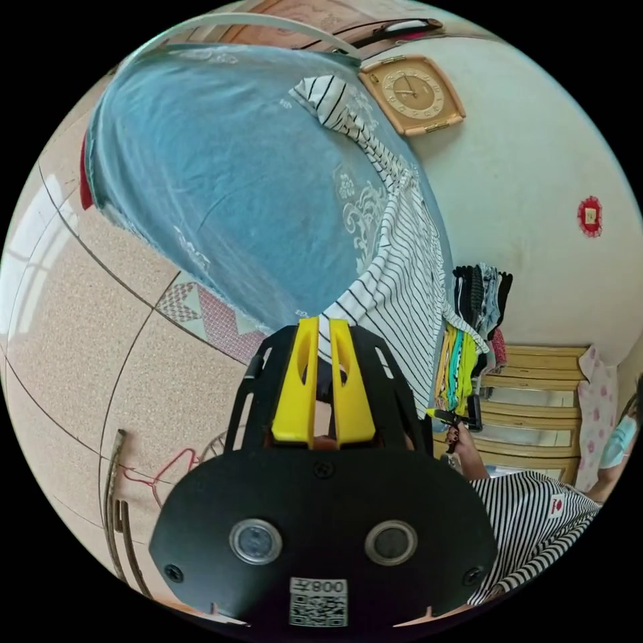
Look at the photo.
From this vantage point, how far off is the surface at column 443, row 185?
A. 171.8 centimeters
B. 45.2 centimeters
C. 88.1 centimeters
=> C.
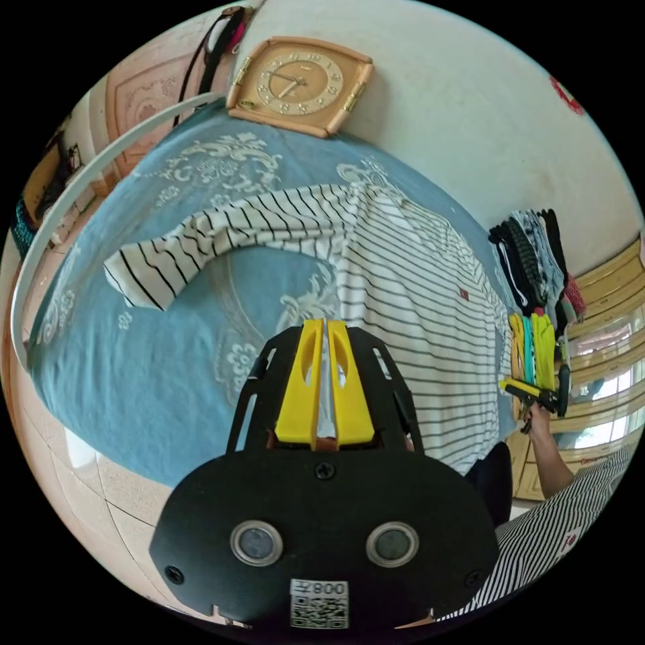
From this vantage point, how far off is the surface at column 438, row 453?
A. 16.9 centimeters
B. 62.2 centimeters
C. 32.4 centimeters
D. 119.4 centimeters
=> C.
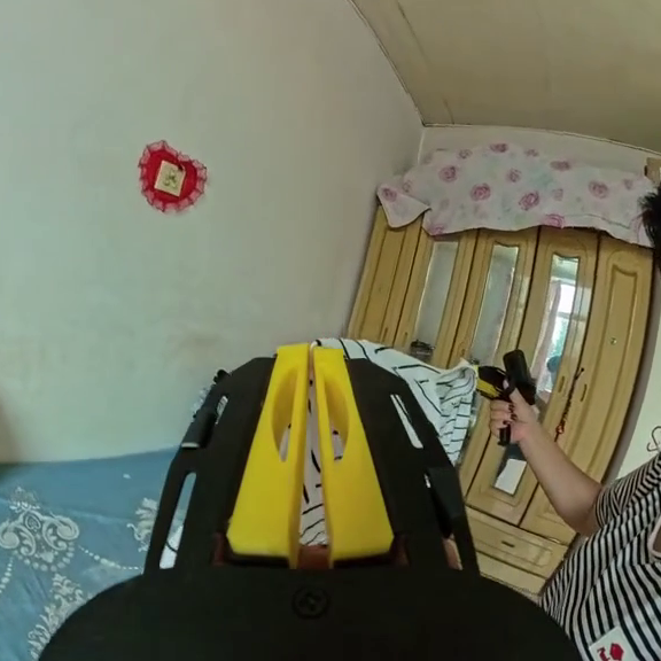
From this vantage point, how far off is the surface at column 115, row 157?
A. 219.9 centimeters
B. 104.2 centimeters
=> B.
